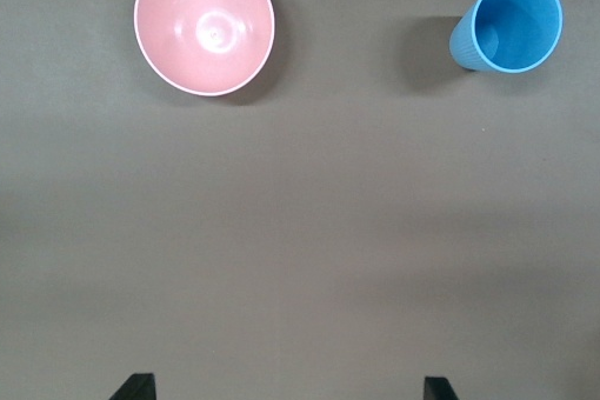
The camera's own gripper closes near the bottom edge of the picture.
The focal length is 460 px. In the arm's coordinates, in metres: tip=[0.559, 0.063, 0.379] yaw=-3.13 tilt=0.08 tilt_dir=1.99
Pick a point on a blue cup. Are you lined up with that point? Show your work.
Blue cup: pixel (512, 25)
Where the gripper would land: (301, 212)
Gap right in the picture ≈ 0.220 m
Gap up in the picture ≈ 0.196 m
Picture right, in the arm's axes = (cos(yaw), sin(yaw)) = (cos(-3.13), sin(-3.13)) = (-1.000, -0.012)
Picture up, in the arm's axes = (-sin(yaw), cos(yaw)) = (0.012, -1.000)
Move = gap right × picture right + gap up × picture up = 0.220 × (-1.000, -0.012) + 0.196 × (0.012, -1.000) = (-0.218, -0.199) m
New position = tip + move = (0.559, 0.063) + (-0.218, -0.199) = (0.341, -0.136) m
Distance to move = √((-0.218)² + (-0.199)²) = 0.295 m
Lined up (within 0.02 m)? 0.295 ≥ 0.02, so no
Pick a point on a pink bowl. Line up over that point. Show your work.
Pink bowl: pixel (205, 19)
Where the gripper would land: (301, 212)
Gap right in the picture ≈ -0.096 m
Gap up in the picture ≈ 0.208 m
Picture right, in the arm's axes = (cos(yaw), sin(yaw)) = (cos(-3.13), sin(-3.13)) = (-1.000, -0.012)
Picture up, in the arm's axes = (-sin(yaw), cos(yaw)) = (0.012, -1.000)
Move = gap right × picture right + gap up × picture up = -0.096 × (-1.000, -0.012) + 0.208 × (0.012, -1.000) = (0.098, -0.207) m
New position = tip + move = (0.559, 0.063) + (0.098, -0.207) = (0.657, -0.144) m
Distance to move = √(0.098² + (-0.207)²) = 0.229 m
Lined up before the move (within 0.02 m)? 0.229 ≥ 0.02, so no
